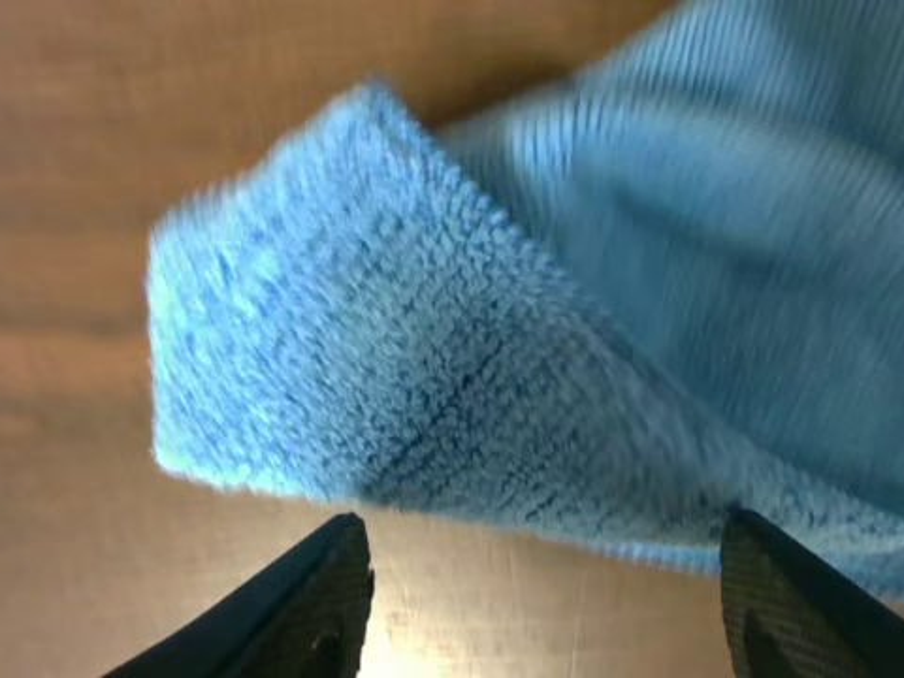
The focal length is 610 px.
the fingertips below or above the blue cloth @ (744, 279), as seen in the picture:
below
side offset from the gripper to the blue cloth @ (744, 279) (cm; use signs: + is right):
4
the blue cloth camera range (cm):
12
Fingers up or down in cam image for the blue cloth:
up
